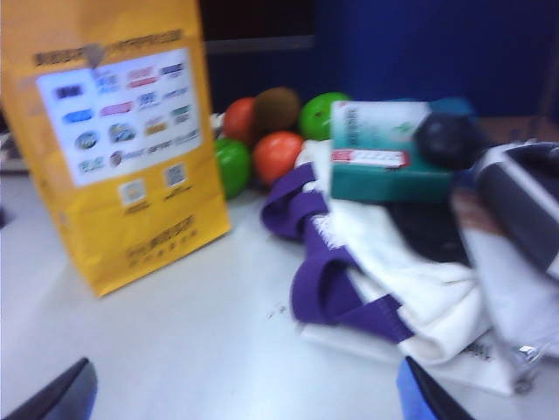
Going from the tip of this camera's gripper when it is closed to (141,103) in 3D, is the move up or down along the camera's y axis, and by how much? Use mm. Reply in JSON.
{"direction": "up", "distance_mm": 120}

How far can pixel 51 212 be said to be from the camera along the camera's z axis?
1.247ft

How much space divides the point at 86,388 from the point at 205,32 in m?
0.531

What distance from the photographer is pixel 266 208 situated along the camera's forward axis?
0.432 metres

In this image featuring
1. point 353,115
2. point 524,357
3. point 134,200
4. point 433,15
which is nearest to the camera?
point 524,357

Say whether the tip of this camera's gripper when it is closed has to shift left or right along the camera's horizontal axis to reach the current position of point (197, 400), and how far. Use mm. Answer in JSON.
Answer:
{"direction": "left", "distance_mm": 51}

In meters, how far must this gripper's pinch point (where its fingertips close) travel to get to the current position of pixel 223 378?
0.215

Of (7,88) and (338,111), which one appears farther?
(338,111)

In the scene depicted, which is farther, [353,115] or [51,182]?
[353,115]

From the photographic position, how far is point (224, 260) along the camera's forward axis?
417mm

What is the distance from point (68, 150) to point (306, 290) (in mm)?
212

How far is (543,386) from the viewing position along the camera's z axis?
26.4 cm

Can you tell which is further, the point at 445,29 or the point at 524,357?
the point at 445,29

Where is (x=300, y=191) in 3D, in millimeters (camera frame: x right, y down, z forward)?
(17, -18, 418)

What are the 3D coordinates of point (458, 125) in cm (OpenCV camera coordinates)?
(15.6, -7.4, 35.7)

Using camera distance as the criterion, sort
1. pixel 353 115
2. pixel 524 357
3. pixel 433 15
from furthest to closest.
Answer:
pixel 433 15
pixel 353 115
pixel 524 357

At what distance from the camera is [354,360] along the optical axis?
0.965 feet

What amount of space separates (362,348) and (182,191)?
218 mm

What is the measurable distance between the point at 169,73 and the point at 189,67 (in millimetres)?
19

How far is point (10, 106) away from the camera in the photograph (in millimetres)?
293

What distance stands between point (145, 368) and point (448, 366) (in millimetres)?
222

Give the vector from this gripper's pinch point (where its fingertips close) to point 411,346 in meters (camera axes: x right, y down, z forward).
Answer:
(0.097, 0.058, 0.181)

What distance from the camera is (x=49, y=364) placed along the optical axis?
1.022 feet

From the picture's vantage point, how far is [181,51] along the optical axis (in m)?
0.320

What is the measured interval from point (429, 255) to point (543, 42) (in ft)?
1.513

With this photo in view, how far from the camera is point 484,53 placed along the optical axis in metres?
0.604

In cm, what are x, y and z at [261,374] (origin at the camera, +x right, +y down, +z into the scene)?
(-1.7, 12.0, 29.0)
